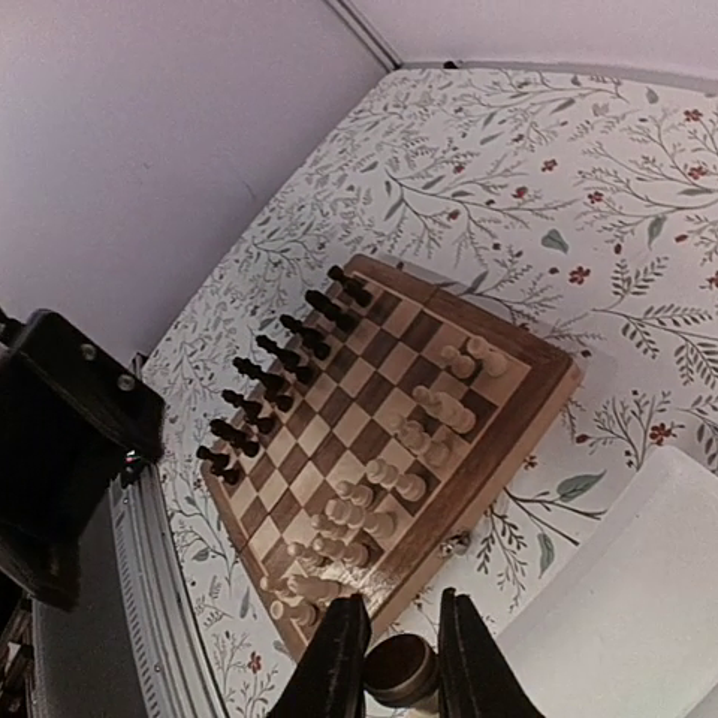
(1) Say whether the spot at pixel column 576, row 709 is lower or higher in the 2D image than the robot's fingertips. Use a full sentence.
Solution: The spot at pixel column 576, row 709 is lower in the 2D image.
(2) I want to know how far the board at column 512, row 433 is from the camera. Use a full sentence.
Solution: The camera is 311 mm from the board at column 512, row 433.
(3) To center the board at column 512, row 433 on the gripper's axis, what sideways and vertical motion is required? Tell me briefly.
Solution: Shift 73 mm right and 89 mm down.
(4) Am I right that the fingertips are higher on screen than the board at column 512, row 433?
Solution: No.
